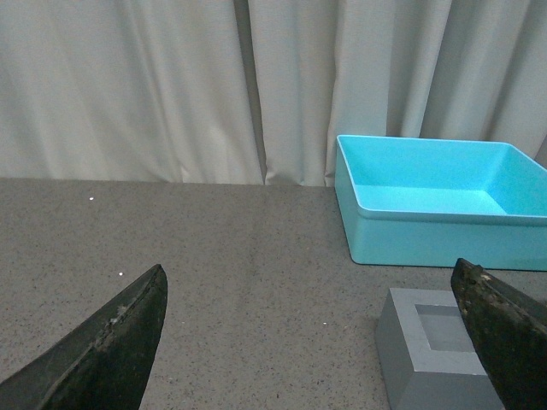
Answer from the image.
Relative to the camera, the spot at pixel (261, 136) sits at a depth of 61.8 centimeters.
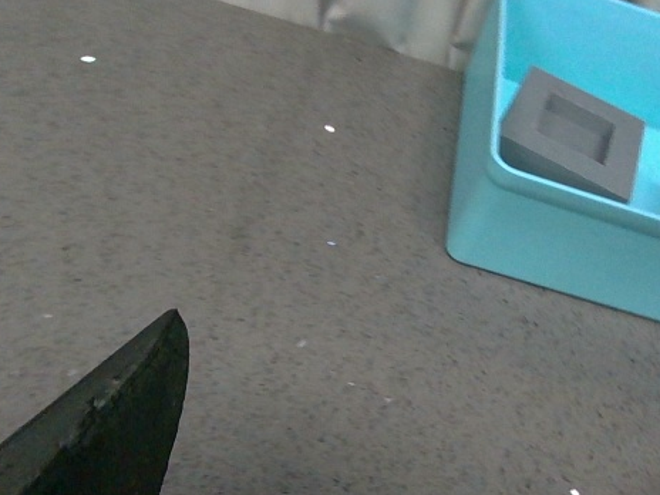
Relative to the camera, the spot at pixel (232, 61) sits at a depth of 46.2 centimeters.
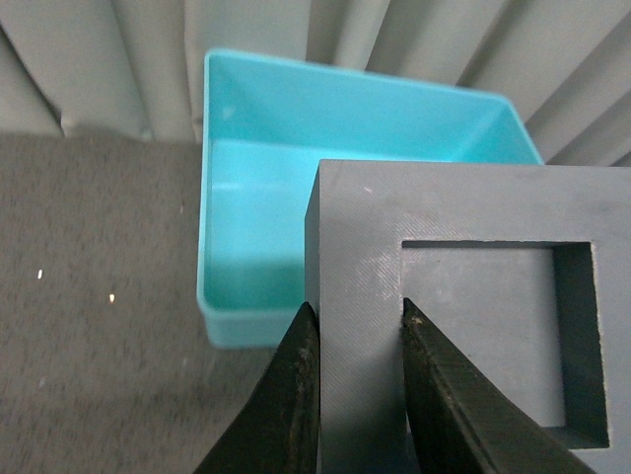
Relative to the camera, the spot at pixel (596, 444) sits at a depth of 9.4 centimeters.
